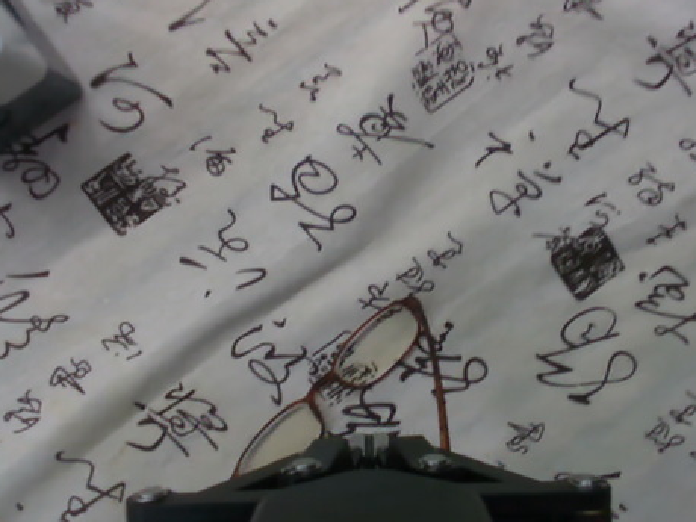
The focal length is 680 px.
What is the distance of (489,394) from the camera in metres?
0.345

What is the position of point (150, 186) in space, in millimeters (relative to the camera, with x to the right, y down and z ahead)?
(-95, -36, 337)

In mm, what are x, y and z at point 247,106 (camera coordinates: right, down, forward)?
(-49, -75, 336)

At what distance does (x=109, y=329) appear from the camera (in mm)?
339

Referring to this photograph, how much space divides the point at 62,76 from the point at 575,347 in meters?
0.276

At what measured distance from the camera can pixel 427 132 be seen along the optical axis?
337 millimetres

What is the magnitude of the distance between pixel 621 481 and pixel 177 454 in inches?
8.89

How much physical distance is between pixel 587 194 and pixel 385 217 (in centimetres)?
10.3

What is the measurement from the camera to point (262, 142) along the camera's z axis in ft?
1.106

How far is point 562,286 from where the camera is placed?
0.342m

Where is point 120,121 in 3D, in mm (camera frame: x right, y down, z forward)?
(-109, -67, 335)

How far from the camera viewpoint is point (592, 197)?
34.0cm

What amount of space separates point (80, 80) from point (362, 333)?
182 mm

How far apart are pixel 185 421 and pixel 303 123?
15.8cm

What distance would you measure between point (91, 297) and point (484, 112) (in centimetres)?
21.3

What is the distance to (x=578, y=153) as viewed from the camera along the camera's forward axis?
340 millimetres

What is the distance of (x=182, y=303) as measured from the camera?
0.339 metres

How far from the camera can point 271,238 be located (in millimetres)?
338
